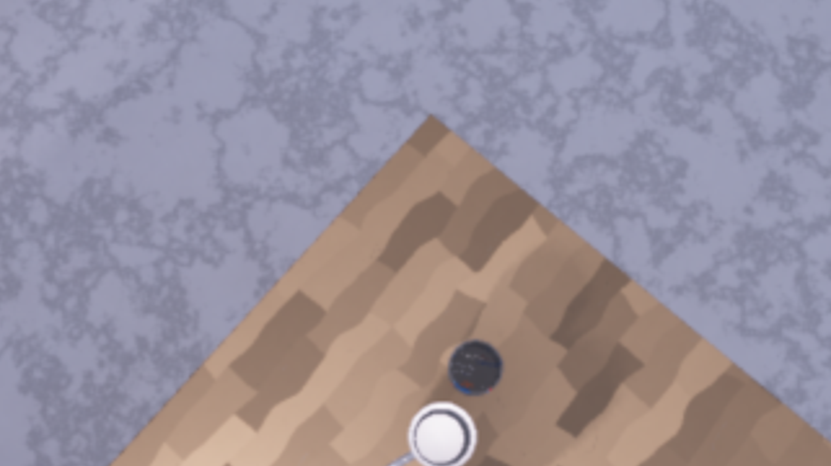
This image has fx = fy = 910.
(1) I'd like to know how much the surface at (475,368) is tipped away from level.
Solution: 0 deg
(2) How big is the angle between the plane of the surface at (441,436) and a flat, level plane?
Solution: 1 deg
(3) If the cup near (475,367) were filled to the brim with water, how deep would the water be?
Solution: 1.5 inches
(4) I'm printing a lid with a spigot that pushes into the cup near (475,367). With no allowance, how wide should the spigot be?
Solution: 2.3 inches
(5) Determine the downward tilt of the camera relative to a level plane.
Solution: 76 deg
